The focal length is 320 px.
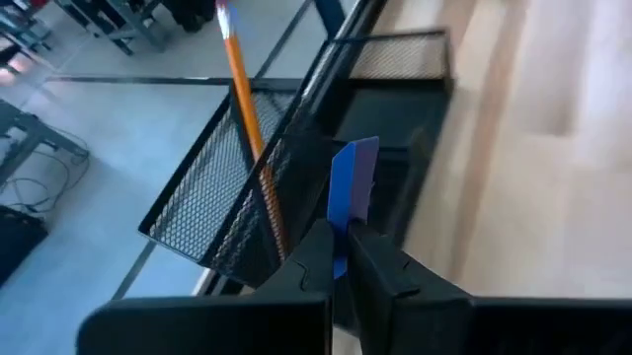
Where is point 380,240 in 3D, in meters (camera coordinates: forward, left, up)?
(0.087, -0.017, -0.016)

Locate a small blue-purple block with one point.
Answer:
(353,187)

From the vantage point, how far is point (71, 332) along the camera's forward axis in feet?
4.88

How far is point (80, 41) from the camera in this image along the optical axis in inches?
144.91

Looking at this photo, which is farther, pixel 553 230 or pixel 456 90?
pixel 456 90

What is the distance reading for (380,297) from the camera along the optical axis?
0.07 meters

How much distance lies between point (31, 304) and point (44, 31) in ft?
11.28

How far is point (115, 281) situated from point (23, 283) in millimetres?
831

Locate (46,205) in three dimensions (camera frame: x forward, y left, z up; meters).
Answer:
(2.232, 1.914, -0.176)

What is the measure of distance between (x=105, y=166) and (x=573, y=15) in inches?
100.12

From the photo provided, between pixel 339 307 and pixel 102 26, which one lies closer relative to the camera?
pixel 339 307

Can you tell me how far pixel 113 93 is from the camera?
2760 millimetres

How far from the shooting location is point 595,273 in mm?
157

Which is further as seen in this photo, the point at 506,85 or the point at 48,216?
the point at 48,216

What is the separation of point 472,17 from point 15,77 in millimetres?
4528

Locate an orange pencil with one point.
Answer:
(252, 129)

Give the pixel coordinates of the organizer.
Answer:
(297, 148)

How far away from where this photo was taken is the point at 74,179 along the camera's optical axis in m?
2.25

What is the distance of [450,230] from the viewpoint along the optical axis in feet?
0.65

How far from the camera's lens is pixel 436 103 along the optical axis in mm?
248
